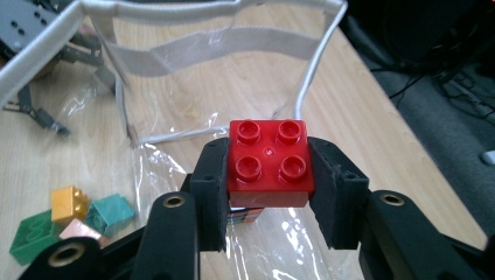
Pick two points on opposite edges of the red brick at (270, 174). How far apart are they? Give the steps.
Real size ≈ 3.6 cm
Endpoints: (270, 120), (270, 207)
Size in pixels = 207 − 120 = 87 px
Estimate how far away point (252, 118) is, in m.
0.373
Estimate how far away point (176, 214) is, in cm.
6.1
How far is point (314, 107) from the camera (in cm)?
40.4
